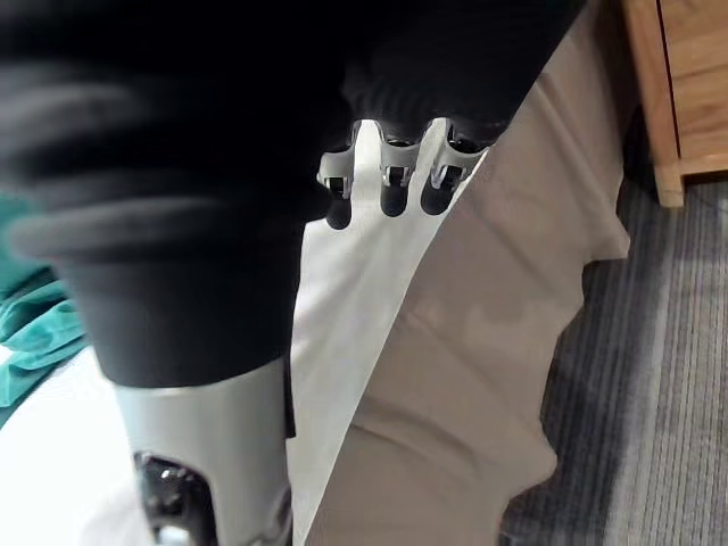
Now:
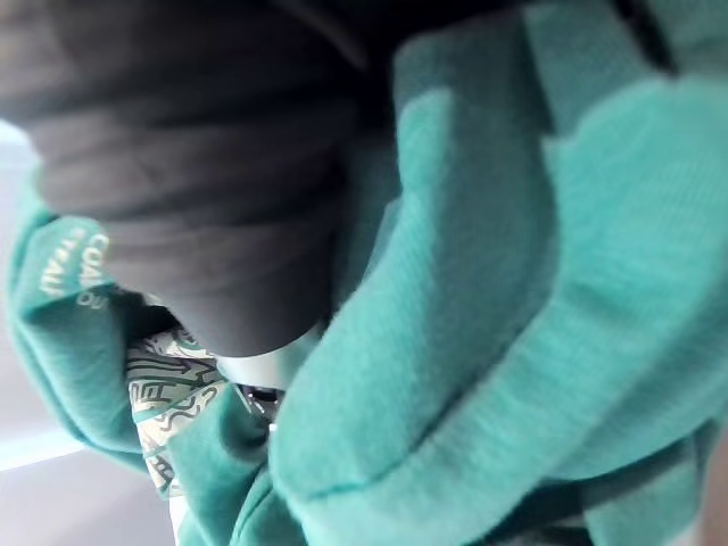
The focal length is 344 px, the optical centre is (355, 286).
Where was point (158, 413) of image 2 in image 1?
out of view
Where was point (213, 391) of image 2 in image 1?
out of view
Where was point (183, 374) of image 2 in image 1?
out of view
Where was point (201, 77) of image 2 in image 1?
out of view
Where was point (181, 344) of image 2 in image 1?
out of view
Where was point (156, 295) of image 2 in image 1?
out of view
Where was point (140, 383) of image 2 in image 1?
out of view
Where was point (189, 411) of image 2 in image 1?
out of view
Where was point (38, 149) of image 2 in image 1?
out of view
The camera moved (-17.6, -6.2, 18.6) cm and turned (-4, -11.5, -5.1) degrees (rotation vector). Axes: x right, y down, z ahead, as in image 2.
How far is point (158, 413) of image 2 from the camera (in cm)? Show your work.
In image 1: out of view, so can't triangulate
Depth by eye ≈ 9.8 cm
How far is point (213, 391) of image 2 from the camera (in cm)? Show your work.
In image 1: out of view, so can't triangulate
Depth by eye ≈ 9.8 cm
